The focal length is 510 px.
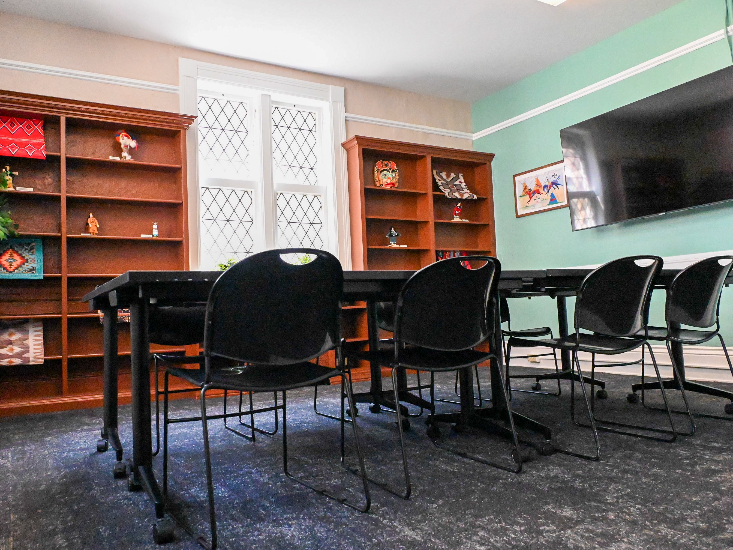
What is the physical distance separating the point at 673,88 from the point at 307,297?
3.92m

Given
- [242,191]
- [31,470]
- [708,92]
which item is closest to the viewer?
[31,470]

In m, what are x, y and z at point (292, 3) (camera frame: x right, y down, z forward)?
(-0.57, -2.09, 3.93)

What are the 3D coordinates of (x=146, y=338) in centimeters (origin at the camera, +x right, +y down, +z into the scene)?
(-72, 21, 168)

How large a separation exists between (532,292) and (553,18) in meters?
2.71

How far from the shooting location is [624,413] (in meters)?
2.69

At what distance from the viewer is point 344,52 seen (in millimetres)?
4742

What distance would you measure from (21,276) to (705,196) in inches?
197

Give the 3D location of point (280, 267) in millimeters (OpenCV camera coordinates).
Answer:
(-245, -22, 1457)

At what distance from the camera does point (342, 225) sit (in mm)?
5086

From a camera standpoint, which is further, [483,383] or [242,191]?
[242,191]

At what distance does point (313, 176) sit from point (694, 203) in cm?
333

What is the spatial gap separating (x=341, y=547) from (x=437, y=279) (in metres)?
0.90

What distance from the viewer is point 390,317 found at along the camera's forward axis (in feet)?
10.1

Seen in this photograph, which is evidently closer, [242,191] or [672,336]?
[672,336]

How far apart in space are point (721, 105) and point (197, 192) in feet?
13.7

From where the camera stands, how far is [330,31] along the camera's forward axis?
14.3ft

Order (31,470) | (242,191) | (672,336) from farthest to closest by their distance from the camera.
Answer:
(242,191), (672,336), (31,470)

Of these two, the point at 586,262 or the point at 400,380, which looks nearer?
the point at 400,380

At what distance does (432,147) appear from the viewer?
5394 mm

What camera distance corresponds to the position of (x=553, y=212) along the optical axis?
516 cm

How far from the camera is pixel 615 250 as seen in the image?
4565mm

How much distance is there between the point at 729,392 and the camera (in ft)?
8.95
